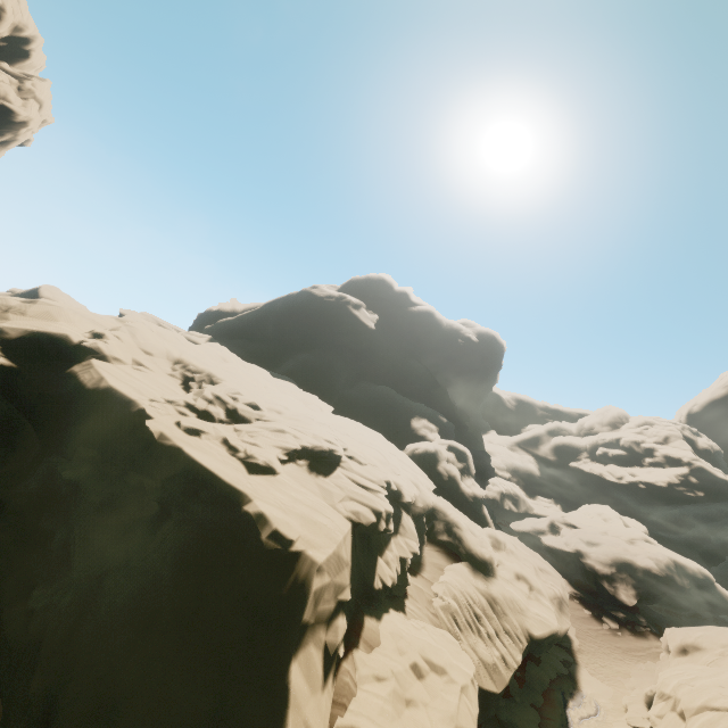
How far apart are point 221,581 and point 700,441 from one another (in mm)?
77921

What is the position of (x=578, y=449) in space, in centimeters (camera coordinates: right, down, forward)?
(4197, 1681, 7125)

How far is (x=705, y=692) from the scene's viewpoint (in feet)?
55.5

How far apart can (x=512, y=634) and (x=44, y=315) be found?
99.4 feet

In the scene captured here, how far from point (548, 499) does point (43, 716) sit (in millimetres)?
70524

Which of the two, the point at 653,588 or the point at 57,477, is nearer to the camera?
the point at 57,477

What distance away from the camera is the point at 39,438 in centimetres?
1463

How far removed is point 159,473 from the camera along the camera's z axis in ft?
44.4

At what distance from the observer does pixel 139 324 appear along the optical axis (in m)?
22.3

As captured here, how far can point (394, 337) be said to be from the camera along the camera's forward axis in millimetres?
61125

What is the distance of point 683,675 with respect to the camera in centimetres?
1881

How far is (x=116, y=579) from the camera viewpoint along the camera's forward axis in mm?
11172

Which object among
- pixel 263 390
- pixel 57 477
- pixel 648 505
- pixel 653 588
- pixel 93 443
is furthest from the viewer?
pixel 648 505

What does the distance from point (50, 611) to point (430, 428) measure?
36.9 metres

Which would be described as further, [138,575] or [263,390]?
[263,390]

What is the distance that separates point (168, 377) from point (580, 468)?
6968 cm

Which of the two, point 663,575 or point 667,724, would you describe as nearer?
point 667,724

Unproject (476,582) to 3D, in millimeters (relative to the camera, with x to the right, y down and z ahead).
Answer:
(6830, 13347, 22188)

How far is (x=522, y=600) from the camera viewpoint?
75.8 ft

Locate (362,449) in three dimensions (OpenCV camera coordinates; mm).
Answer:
(-101, 5106, 21641)

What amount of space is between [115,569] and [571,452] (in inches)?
3099

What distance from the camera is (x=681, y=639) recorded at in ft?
74.6

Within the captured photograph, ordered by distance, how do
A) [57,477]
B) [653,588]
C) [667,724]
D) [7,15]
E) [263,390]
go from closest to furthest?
[57,477], [667,724], [263,390], [653,588], [7,15]
